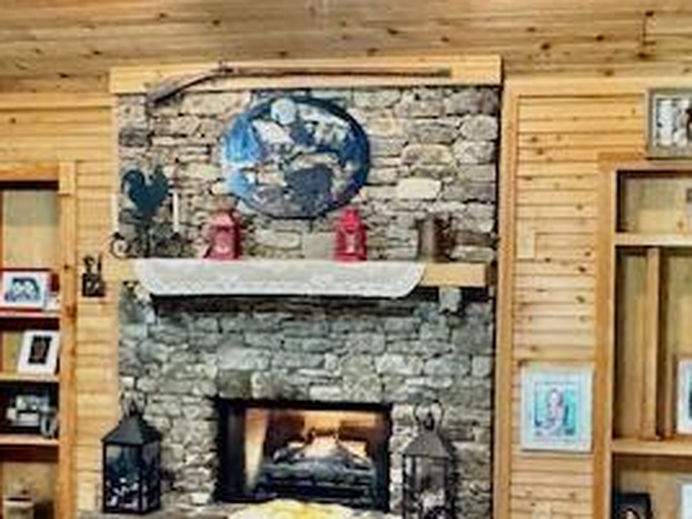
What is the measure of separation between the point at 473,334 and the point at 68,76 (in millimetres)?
2627

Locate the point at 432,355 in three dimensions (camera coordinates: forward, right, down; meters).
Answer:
(4.69, 0.44, 0.49)

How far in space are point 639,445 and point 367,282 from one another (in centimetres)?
153

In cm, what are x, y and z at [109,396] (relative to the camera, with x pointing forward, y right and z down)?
(526, -130, 77)

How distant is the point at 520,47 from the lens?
4.56 meters

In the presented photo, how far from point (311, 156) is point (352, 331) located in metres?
0.92

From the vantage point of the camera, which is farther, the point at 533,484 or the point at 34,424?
the point at 34,424

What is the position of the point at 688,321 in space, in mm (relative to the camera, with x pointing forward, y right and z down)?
(4584, 1716, 312)

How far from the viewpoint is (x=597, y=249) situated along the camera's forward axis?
14.9 feet

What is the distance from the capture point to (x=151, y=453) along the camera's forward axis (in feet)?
15.7

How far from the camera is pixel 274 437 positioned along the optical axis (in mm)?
4977

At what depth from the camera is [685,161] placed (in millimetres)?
4425

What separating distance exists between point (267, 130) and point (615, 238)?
1.84 metres

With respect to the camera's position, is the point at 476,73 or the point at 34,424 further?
the point at 34,424

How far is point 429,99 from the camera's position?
4744 millimetres

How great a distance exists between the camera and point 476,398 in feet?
15.2

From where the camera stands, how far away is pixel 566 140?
15.2ft

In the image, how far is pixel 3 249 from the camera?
5.71 m

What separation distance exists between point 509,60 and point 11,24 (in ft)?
8.24

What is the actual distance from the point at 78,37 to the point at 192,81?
600mm
